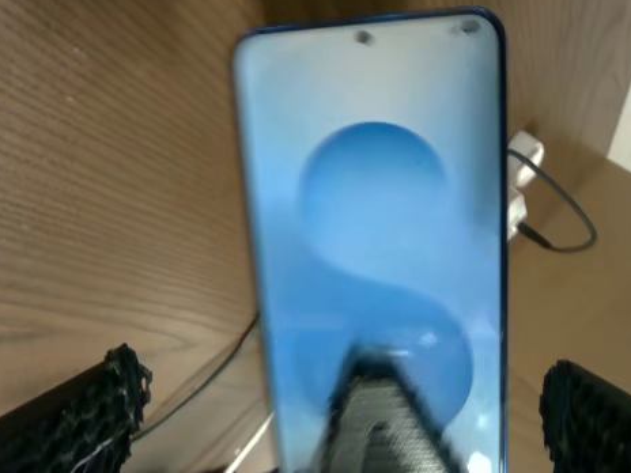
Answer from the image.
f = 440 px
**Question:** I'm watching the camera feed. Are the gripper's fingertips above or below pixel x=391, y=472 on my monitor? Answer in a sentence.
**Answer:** The gripper's fingertips appear above pixel x=391, y=472 in the image.

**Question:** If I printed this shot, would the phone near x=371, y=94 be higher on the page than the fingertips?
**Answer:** Yes.

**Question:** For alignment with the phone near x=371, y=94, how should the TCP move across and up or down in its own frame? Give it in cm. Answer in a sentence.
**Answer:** The in-plane displacement from the gripper axis to the phone near x=371, y=94 amounts to 0.7cm right and 5.3cm up.

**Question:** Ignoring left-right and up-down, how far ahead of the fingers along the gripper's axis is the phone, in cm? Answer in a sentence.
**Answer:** In the gripper's forward direction, the gap from the tips to the phone measures 4.6cm.

